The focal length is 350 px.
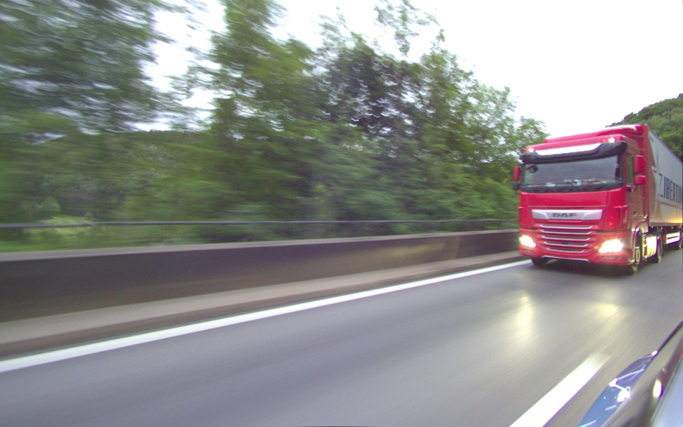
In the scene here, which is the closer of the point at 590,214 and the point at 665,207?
the point at 590,214

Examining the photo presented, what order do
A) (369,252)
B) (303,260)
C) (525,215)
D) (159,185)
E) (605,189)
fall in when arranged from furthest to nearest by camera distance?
1. (159,185)
2. (525,215)
3. (605,189)
4. (369,252)
5. (303,260)

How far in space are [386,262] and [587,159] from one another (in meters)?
5.85

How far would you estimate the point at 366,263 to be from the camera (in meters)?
7.85

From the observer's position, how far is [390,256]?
329 inches

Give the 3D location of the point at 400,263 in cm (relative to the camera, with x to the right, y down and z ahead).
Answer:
(157, 127, 866)

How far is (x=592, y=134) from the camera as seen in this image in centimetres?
910

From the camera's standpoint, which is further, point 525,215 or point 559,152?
point 525,215

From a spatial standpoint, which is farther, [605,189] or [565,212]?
[565,212]

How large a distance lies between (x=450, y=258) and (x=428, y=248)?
1.20 metres

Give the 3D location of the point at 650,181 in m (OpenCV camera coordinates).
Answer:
(8.91, -0.77, 10.03)

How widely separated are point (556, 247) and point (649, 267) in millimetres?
3049

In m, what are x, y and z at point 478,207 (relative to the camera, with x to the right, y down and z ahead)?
(10.19, -0.15, 25.36)

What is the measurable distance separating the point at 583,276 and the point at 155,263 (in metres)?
9.23

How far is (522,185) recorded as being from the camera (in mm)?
10455

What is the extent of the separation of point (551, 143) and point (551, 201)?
1.55m

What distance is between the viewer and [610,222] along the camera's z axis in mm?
8450

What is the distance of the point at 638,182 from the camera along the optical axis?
8.42m

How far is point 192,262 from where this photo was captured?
5407 millimetres

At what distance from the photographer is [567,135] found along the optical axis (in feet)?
31.3

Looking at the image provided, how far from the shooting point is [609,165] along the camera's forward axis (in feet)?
30.3

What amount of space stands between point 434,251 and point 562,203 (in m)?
3.51

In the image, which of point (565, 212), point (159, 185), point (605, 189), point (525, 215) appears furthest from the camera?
point (159, 185)
